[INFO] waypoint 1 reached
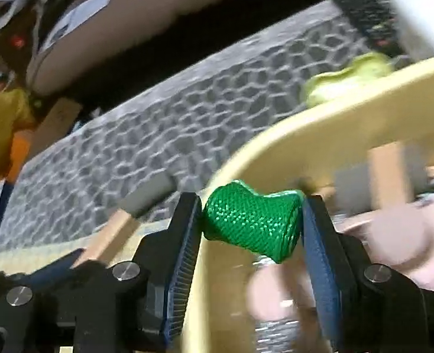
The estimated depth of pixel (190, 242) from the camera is 111 mm.
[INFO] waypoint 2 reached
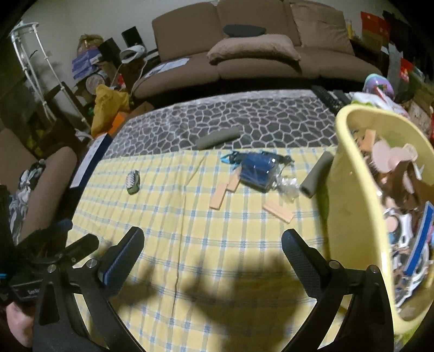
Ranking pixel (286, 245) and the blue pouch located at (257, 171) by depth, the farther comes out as the blue pouch located at (257, 171).
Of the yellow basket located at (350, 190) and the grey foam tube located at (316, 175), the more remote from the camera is the grey foam tube.
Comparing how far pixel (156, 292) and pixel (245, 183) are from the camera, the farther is pixel (245, 183).
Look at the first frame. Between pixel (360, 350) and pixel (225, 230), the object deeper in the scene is pixel (225, 230).
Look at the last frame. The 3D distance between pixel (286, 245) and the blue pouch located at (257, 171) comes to 164 mm.
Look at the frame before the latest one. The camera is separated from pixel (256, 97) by 450 mm.
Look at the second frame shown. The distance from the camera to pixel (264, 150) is 321 mm.
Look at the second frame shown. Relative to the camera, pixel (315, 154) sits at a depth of 292 mm.
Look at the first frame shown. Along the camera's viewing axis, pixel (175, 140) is 490 mm out.
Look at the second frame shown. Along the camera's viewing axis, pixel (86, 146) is 813 mm out.
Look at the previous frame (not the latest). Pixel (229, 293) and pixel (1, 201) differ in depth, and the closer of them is pixel (229, 293).
